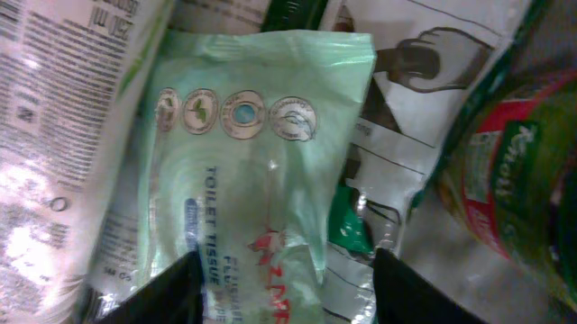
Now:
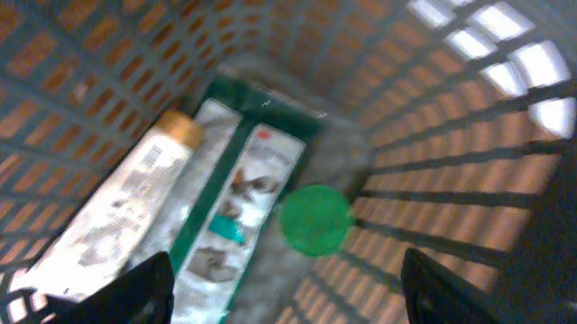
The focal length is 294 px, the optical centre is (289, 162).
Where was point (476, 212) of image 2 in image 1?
out of view
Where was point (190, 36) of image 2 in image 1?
out of view
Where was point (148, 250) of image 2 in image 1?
[122, 269]
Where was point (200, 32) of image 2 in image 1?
out of view
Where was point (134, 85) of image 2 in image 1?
out of view
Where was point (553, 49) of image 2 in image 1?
out of view
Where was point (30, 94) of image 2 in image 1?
out of view
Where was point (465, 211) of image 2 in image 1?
out of view
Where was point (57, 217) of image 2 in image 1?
out of view
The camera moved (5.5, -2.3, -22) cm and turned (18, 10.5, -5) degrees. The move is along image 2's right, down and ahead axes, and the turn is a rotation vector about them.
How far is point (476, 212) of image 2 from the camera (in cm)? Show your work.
Same point in image 1: out of view, so can't triangulate
Depth by eye ~ 17.4 cm
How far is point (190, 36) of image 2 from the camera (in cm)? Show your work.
Same point in image 1: out of view, so can't triangulate
Depth by eye ~ 27.0 cm
